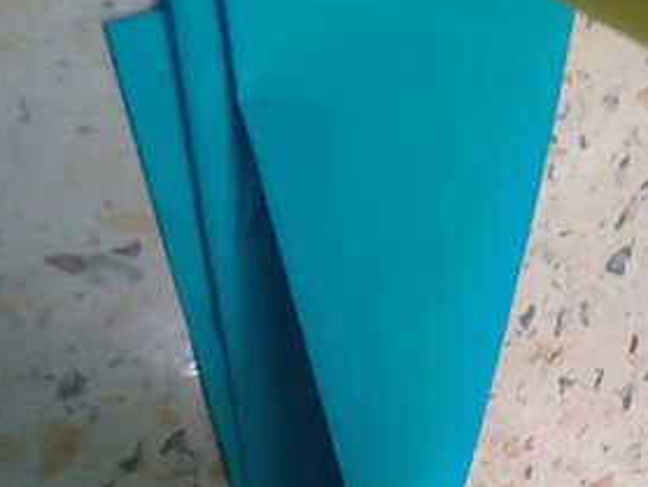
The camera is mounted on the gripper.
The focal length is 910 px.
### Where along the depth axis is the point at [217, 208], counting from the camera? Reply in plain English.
Along the camera's viewing axis, the point at [217, 208] is 2.7 in out.

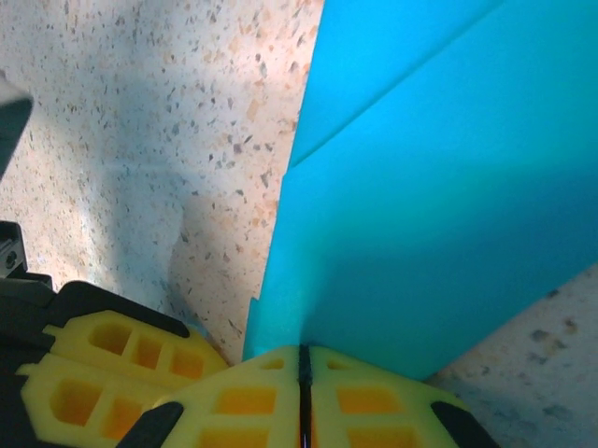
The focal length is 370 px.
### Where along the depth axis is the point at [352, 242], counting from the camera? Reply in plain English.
Along the camera's viewing axis, the point at [352, 242] is 2.9 in out.

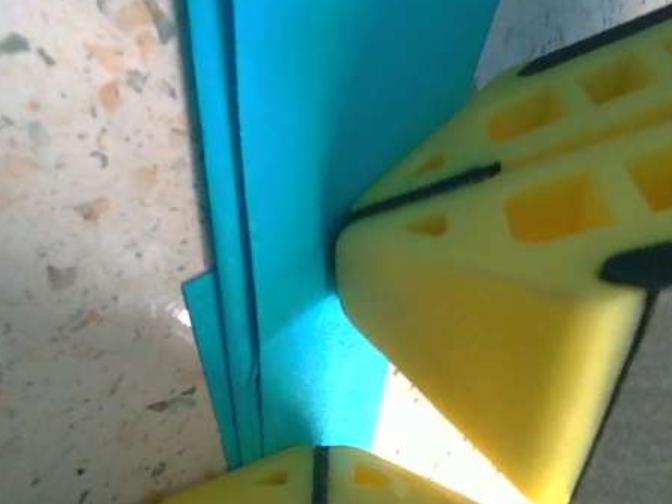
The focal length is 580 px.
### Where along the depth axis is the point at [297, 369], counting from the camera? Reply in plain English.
Along the camera's viewing axis, the point at [297, 369] is 3.3 in out.

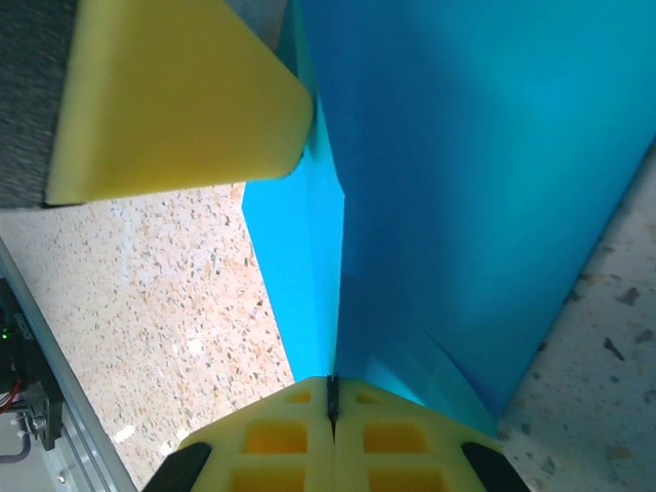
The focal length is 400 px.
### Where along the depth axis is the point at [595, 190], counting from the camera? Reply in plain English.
Along the camera's viewing axis, the point at [595, 190] is 2.7 in out.

